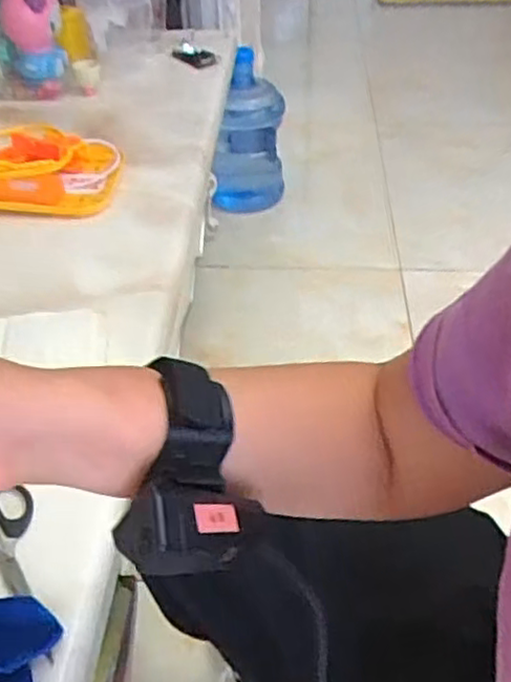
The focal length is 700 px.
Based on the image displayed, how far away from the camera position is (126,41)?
113.8 cm

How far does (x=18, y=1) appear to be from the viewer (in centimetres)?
98.1

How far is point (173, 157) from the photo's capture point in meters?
0.971

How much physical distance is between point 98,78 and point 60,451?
92.4 cm

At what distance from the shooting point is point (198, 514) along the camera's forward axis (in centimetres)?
30.7

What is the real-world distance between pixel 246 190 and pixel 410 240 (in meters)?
0.412

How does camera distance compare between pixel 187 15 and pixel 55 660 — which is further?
pixel 187 15

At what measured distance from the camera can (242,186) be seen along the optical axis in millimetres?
1602

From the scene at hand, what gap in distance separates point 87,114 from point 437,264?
2.903 feet

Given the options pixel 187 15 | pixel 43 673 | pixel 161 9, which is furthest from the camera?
pixel 187 15

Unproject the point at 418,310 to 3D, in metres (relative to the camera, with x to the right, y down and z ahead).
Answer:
(0.372, -0.071, 1.621)

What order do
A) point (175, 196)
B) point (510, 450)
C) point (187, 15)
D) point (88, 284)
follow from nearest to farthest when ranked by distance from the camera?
point (510, 450)
point (88, 284)
point (175, 196)
point (187, 15)

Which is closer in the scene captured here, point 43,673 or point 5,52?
point 43,673

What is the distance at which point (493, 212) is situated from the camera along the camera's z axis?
1.869m

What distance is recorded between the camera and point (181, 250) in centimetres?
82.3

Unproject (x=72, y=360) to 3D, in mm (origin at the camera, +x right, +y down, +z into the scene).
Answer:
(-190, 20, 730)

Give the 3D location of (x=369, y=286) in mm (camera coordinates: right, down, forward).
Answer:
(253, -119, 1563)

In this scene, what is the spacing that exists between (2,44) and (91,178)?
313 millimetres

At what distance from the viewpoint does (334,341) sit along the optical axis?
1.545 metres

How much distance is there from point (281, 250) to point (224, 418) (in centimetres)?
131.2

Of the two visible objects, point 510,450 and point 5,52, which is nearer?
point 510,450

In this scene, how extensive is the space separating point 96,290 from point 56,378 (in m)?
0.474

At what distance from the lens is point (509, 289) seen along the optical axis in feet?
0.944
